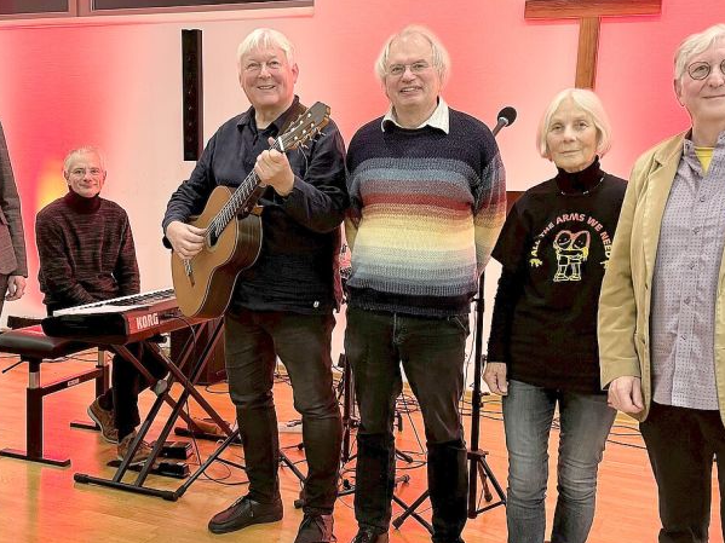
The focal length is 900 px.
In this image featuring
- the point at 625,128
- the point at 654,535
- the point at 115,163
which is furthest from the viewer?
the point at 115,163

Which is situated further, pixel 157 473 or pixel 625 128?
pixel 625 128

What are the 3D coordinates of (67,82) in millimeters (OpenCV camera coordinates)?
(-1984, -1269, 5964)

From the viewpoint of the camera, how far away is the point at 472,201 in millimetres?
2477

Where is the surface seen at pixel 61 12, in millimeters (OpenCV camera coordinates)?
(-2070, -1780, 6106)

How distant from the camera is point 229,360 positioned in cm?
302

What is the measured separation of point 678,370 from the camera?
183cm

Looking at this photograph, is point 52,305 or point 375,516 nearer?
point 375,516

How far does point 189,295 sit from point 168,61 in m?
3.14

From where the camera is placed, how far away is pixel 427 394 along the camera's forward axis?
251 centimetres

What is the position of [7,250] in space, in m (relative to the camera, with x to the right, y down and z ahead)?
(-1.28, -0.08, 3.19)

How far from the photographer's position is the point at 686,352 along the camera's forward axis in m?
1.82

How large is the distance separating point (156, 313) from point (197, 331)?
0.46 m

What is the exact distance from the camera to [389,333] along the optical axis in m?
2.51

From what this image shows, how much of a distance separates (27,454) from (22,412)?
0.79 meters

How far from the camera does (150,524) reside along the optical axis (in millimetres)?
3107

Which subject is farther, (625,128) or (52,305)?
(625,128)

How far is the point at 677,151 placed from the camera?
188 cm

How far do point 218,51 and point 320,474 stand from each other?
3.41 metres

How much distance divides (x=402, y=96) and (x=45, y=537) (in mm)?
1871

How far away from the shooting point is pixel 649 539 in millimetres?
3162

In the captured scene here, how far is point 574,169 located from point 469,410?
8.73ft

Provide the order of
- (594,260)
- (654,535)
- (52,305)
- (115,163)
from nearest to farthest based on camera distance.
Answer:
(594,260), (654,535), (52,305), (115,163)
